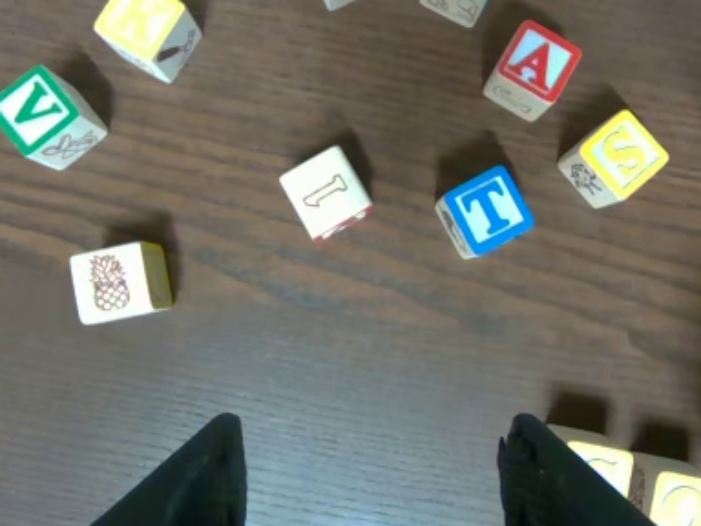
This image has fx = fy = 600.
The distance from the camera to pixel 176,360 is 0.280m.
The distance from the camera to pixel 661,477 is 0.247m.
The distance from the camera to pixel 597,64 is 0.284m.
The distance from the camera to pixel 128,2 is 0.256m.
